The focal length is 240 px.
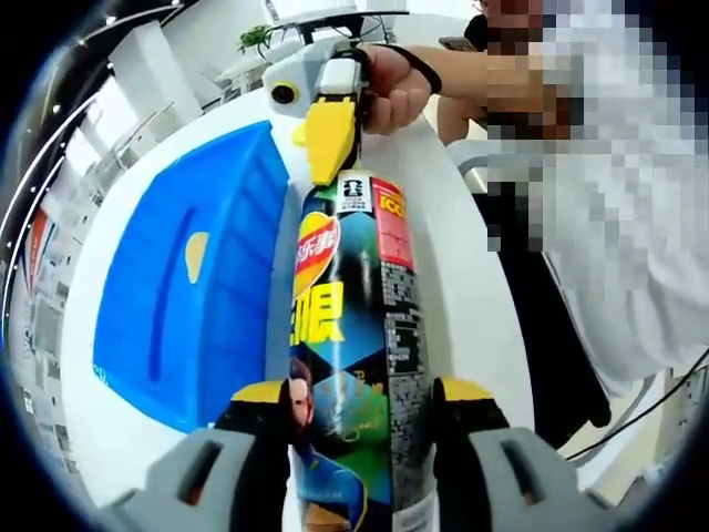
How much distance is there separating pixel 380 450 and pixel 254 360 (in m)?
0.10

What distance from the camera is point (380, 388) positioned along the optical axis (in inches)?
2.85

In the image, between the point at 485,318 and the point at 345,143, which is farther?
the point at 485,318

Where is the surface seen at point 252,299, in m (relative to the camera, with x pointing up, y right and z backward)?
(-0.019, -0.070, -0.135)

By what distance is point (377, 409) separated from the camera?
6.9 centimetres

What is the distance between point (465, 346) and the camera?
13.3 centimetres

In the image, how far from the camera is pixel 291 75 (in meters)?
0.14

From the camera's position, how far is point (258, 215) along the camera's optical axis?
0.495 ft

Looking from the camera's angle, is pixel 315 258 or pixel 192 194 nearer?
pixel 315 258

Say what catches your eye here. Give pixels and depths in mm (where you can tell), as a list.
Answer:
- blue box [194,294]
- single chip [195,253]: 186 mm
- white table [465,299]: 146 mm
- chip container [357,355]: 76 mm

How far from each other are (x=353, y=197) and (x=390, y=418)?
0.300 feet

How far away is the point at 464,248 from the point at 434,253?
2.4cm

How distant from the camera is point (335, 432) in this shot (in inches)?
2.57

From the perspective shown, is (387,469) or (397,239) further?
(397,239)

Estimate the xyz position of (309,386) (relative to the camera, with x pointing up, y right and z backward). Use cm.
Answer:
(-4.2, -1.9, -7.5)

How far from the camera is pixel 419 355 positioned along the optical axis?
87mm

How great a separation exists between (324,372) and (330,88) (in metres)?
0.16

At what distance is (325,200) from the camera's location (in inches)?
4.16
